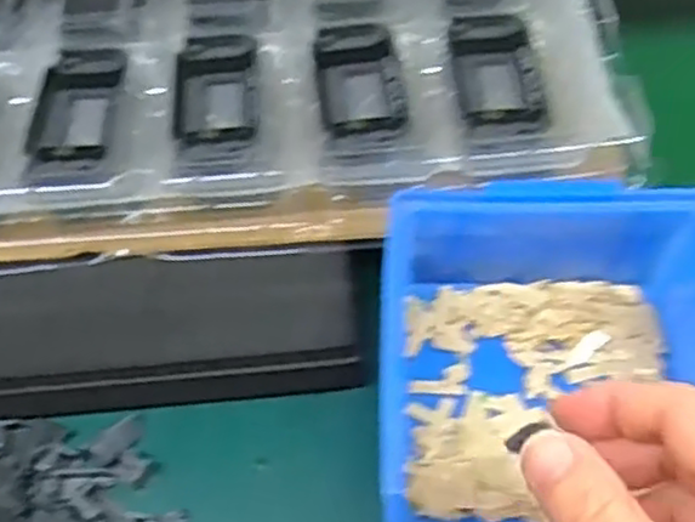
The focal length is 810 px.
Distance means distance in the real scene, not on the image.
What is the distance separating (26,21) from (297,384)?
21.1 centimetres

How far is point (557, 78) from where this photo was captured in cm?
33.3

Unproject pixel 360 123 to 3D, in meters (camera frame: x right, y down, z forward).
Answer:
(0.006, -0.057, 0.333)

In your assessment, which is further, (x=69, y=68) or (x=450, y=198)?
(x=69, y=68)

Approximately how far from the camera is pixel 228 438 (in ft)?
1.07

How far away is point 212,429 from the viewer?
328 millimetres

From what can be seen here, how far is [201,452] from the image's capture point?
322 mm

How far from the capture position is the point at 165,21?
0.37 m

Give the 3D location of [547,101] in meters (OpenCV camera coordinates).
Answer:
(0.081, -0.065, 0.327)

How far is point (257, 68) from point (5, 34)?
0.391ft

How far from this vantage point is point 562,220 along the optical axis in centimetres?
30.8

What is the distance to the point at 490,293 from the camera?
0.35m

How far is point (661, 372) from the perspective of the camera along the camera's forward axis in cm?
32.6

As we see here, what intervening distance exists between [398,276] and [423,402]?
0.07m

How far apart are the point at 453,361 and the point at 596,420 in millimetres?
105

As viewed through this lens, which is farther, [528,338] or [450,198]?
[528,338]

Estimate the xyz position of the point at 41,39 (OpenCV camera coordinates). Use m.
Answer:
(-0.137, -0.099, 0.367)

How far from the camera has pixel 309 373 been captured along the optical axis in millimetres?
317

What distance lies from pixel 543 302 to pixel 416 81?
107 millimetres

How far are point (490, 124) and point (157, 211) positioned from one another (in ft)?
0.45

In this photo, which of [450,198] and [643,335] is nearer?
[450,198]
